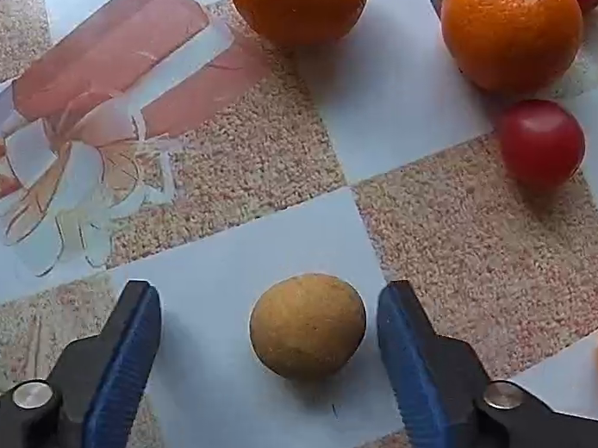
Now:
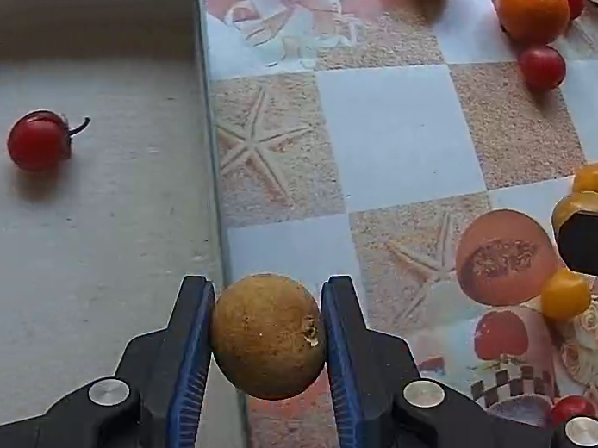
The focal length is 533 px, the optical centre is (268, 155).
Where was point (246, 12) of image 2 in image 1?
[1, 182]
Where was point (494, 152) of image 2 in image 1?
hidden
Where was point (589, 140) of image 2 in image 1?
out of view
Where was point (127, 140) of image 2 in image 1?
out of view
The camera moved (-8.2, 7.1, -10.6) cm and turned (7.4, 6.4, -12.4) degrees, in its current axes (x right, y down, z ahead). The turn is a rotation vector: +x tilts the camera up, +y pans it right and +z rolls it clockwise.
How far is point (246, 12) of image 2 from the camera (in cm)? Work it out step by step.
In image 1: (1, 182)
Lens distortion: too large to triangulate
Estimated depth ~ 23.3 cm
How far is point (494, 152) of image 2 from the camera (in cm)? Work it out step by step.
In image 1: hidden, so can't triangulate
Estimated depth ~ 22.5 cm
